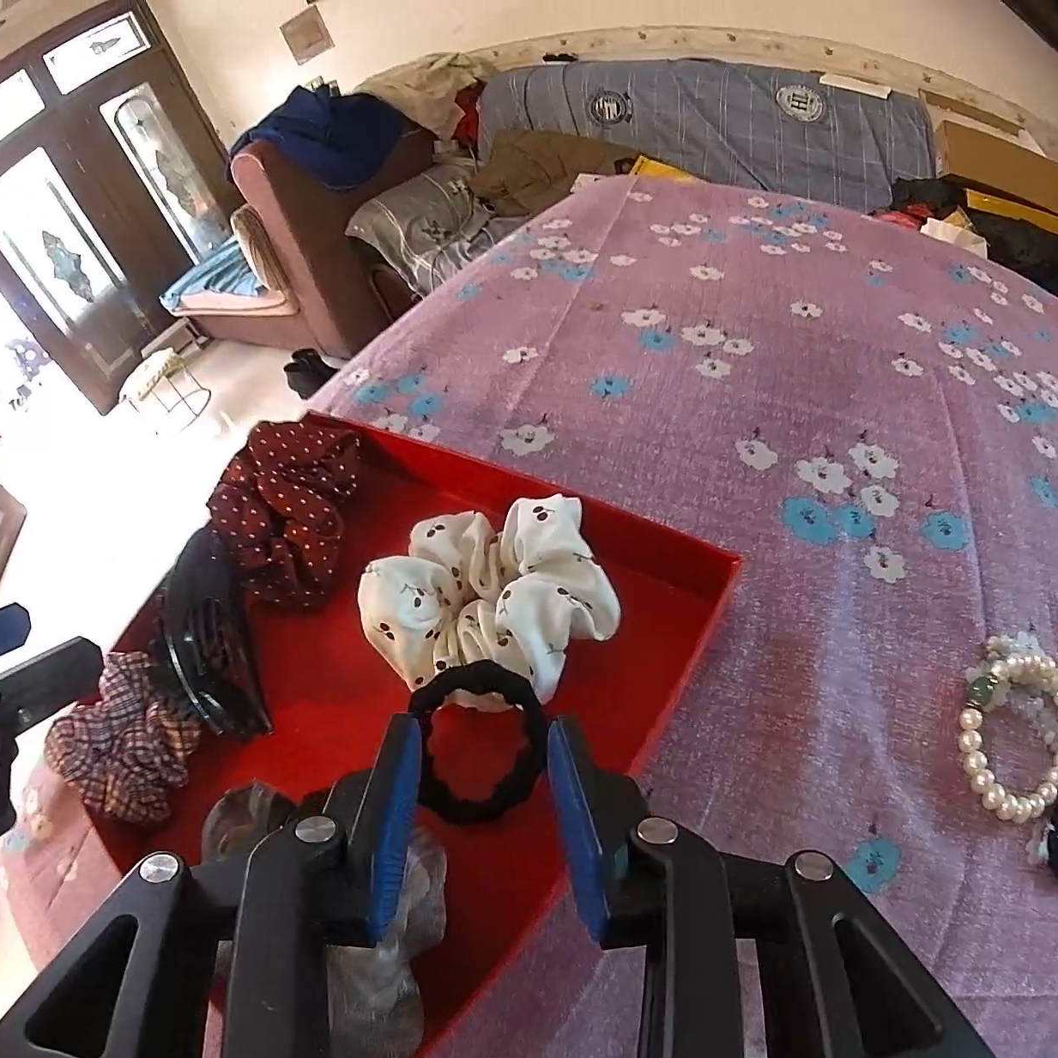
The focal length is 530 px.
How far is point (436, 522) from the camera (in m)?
0.211
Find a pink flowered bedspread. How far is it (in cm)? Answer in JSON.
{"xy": [611, 330], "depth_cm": 29.8}
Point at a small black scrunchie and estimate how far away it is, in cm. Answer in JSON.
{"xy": [482, 675], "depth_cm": 16.6}
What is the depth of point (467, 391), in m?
0.298
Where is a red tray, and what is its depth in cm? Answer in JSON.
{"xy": [335, 695], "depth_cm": 21.5}
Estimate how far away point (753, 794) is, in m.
0.155
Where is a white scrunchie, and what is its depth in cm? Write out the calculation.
Location: (473, 594)
Opposite edges: (365, 635), (610, 584)
Apparent size = √((610 − 365)² + (635 − 584)²) = 250 px
Physical size ≈ 8.9 cm
Depth = focal length × physical size ÷ apparent size = 530 × 8.9 ÷ 250 = 18.9 cm
